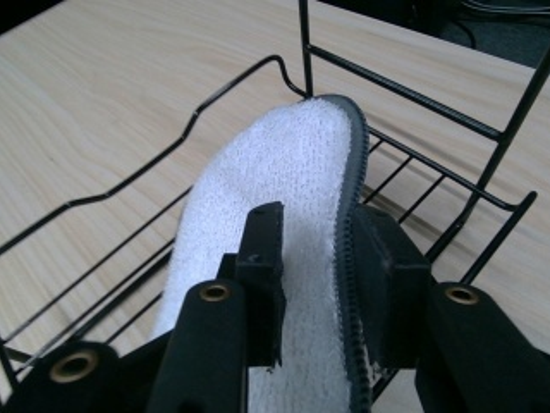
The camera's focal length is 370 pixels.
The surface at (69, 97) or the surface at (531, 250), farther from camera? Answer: the surface at (69, 97)
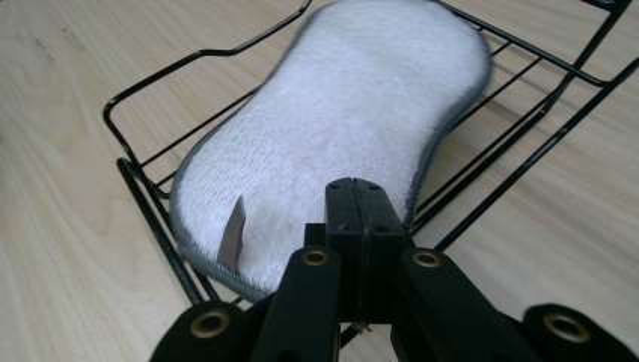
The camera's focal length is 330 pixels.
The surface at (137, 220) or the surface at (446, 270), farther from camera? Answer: the surface at (137, 220)
